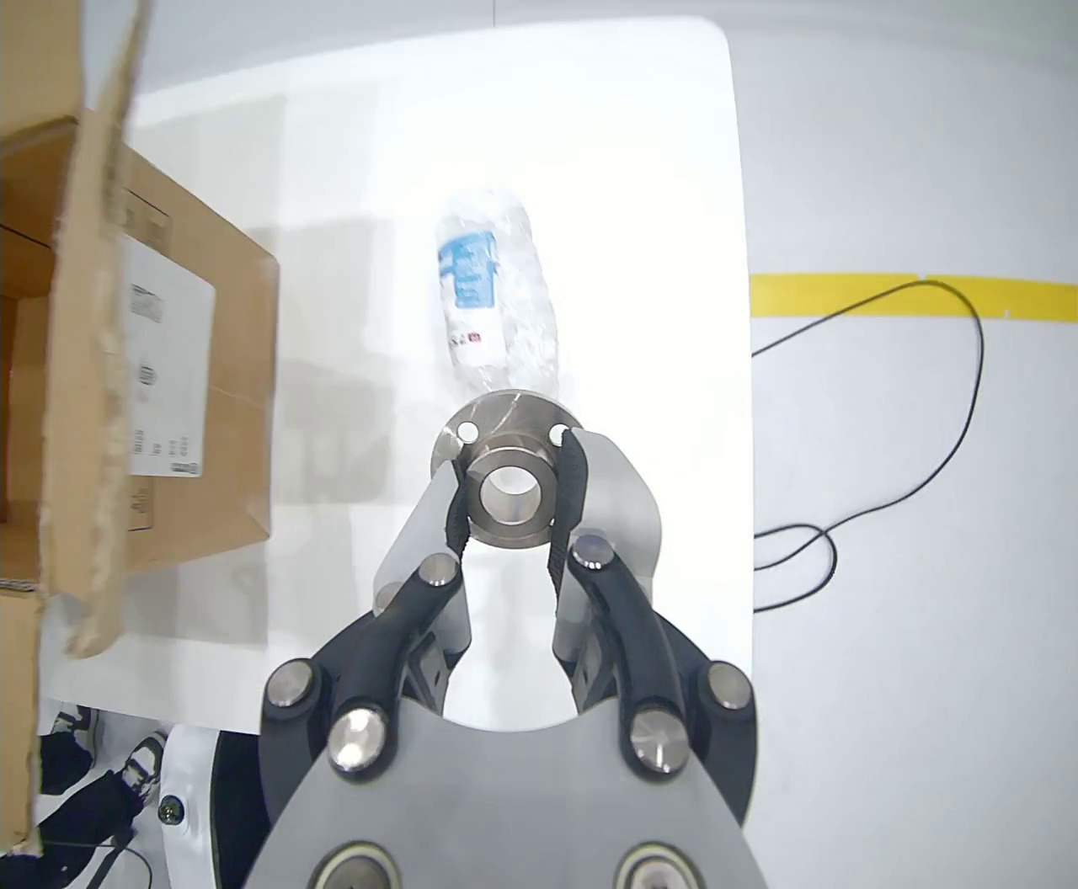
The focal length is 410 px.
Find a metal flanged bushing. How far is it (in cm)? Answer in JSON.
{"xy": [503, 436], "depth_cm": 13.1}
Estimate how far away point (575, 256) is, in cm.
31.9
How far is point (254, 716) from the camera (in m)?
0.338
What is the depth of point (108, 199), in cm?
11.8
